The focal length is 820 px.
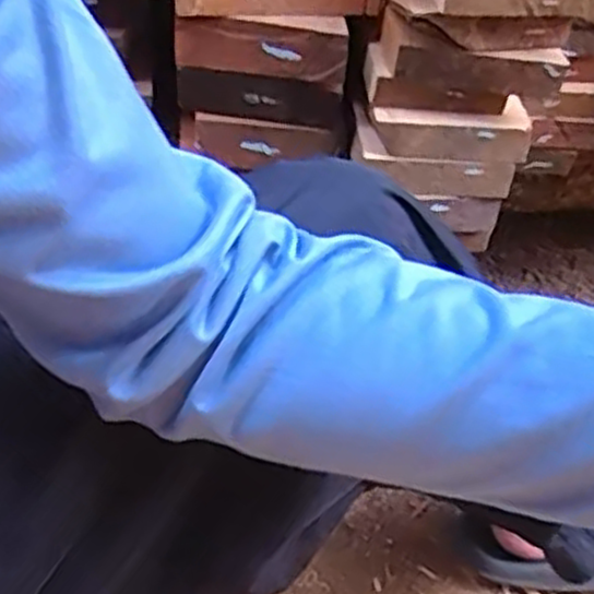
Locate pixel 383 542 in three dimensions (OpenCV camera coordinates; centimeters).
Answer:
(8.0, 22.3, 74.9)

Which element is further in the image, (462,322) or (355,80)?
(355,80)

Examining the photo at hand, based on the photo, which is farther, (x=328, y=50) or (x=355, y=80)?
(x=355, y=80)

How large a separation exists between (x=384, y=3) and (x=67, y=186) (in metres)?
0.404

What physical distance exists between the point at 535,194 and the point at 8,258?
0.703 metres

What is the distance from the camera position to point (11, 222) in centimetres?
26.3

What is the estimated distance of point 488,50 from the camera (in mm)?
556

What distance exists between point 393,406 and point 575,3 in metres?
0.370

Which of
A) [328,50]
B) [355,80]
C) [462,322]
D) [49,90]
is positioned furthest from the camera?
[355,80]

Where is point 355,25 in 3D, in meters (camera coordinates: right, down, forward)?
(0.044, -0.203, 0.600)

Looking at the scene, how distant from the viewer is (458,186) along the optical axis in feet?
2.055

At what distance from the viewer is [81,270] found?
0.278 meters

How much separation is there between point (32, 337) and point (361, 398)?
139 millimetres

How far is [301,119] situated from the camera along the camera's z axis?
0.626 m

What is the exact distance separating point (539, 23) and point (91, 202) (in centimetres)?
39.2

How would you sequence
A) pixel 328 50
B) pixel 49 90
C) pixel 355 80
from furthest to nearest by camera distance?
pixel 355 80, pixel 328 50, pixel 49 90

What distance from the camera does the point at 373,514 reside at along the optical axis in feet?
2.524

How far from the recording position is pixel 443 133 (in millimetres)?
599

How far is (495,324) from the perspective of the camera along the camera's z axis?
288 mm

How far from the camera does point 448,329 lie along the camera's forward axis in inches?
11.52

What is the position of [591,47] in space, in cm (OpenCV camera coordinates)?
(26.1, -22.1, 70.0)

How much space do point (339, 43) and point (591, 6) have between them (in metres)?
0.175
